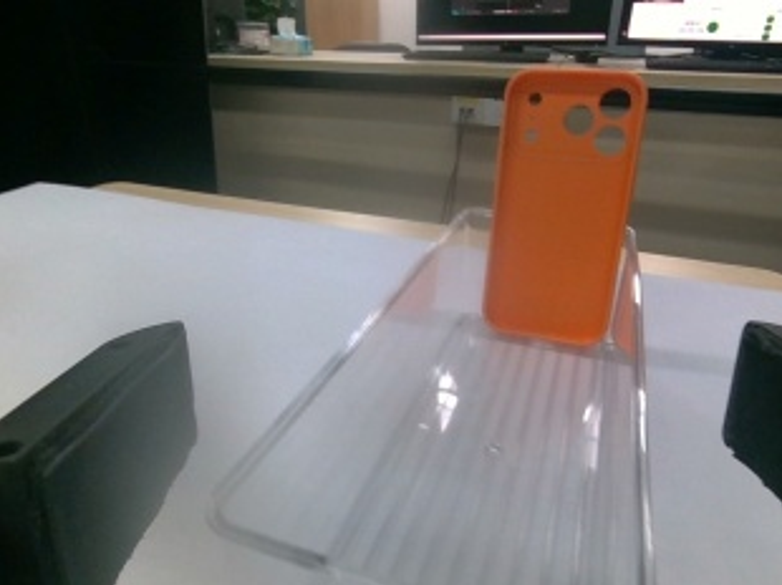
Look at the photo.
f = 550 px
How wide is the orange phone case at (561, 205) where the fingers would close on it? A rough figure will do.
Approximately 7 centimeters.
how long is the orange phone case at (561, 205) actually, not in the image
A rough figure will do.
Approximately 15 centimeters.
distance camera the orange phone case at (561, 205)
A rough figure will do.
Maybe 31 centimeters.
